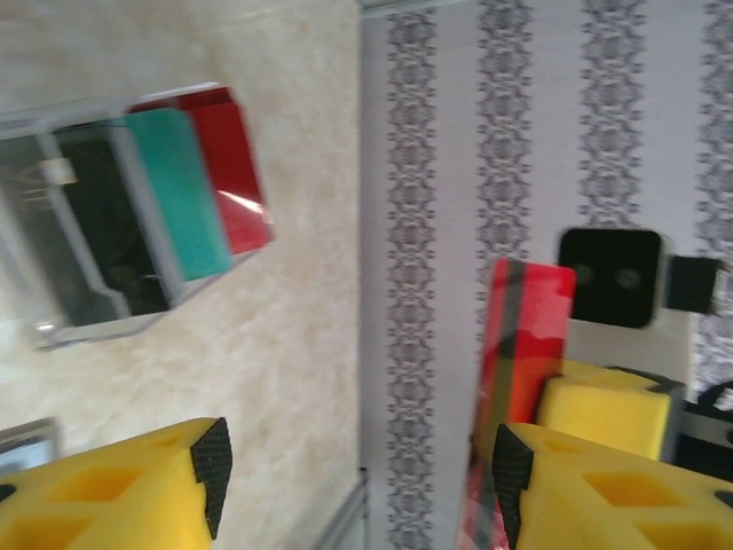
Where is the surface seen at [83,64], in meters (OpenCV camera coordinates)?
(-0.148, -0.115, 0.239)

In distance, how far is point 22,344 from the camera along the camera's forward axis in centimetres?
21.2

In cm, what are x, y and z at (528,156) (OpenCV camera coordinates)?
(23.6, -17.1, 62.5)

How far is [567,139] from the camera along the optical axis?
1.995 ft

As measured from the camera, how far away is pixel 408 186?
0.681 metres

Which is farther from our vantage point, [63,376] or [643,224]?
[643,224]

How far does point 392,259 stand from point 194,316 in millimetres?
407

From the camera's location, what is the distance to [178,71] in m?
0.307

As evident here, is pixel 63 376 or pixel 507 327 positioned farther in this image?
pixel 63 376

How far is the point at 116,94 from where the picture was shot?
0.259 metres

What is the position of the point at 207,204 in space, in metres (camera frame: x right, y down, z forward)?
(-0.079, -0.039, 0.235)

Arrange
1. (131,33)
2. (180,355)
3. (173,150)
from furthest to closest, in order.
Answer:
(180,355) > (131,33) > (173,150)

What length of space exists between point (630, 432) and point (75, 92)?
287 millimetres

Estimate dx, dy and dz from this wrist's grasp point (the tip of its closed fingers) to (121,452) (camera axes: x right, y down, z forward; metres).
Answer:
(-0.040, -0.005, -0.020)

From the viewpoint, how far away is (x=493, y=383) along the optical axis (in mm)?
111

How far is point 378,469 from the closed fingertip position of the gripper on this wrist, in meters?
0.674

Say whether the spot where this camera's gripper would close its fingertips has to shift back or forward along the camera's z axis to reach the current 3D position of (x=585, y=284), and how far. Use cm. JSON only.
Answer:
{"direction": "forward", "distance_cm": 10.3}

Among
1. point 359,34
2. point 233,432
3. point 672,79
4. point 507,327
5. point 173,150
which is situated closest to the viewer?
point 507,327

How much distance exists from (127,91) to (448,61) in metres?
0.516

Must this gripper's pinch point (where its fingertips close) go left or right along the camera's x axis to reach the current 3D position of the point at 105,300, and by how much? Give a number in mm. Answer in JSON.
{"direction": "left", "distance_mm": 121}

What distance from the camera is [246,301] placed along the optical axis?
15.50 inches

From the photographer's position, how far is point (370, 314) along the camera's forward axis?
70.6cm

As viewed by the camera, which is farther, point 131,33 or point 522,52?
point 522,52

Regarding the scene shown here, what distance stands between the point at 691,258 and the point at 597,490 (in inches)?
5.98

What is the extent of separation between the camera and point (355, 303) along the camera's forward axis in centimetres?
66.1

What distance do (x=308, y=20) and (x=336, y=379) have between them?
434 millimetres

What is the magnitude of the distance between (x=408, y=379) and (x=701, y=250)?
42.4cm
